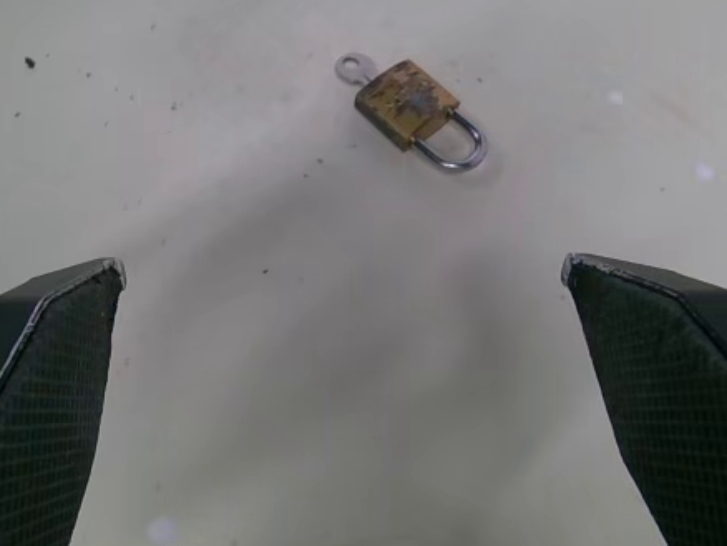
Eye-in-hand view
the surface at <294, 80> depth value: 20.2 centimeters.
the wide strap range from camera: No wide strap in this image.
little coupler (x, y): Not in frame.
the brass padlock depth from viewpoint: 19.7 centimeters.
